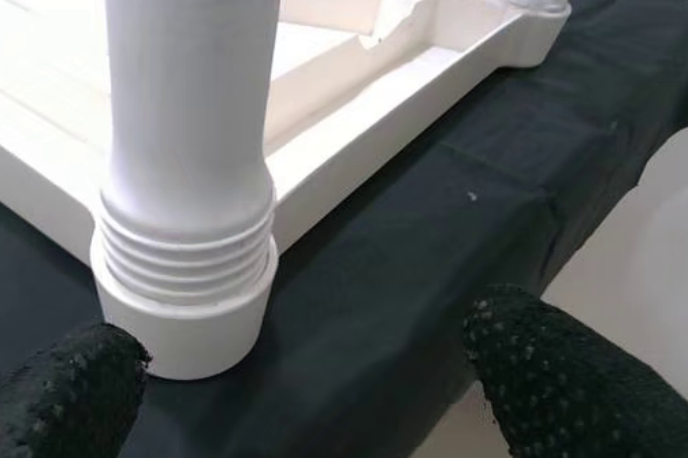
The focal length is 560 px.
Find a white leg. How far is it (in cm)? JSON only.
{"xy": [182, 249], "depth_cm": 14.5}
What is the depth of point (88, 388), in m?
0.077
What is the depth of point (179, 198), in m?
0.140
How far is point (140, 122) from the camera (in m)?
0.127
